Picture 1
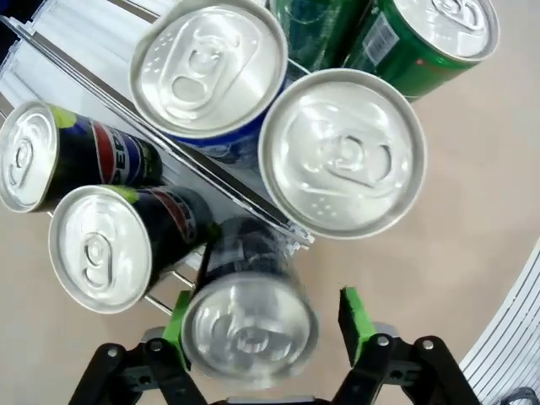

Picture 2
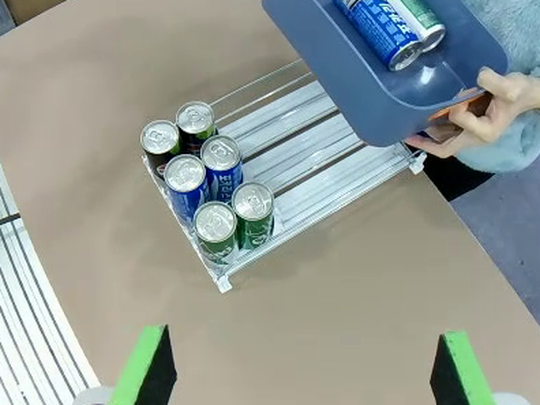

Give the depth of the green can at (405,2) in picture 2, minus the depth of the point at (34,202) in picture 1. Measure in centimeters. 45 centimetres
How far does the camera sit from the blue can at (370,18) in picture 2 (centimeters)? about 55 centimetres
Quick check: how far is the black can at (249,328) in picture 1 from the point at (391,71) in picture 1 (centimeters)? about 12 centimetres
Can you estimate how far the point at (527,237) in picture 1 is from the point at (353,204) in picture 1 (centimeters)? about 28 centimetres
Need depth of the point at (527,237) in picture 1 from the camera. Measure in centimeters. about 23 centimetres
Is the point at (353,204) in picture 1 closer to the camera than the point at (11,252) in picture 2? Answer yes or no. yes
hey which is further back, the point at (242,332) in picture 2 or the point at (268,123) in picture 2 the point at (268,123) in picture 2
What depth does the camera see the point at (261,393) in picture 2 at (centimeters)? about 64 centimetres
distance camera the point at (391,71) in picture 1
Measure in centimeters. about 12 centimetres
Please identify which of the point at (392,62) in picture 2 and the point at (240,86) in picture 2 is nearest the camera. the point at (392,62) in picture 2
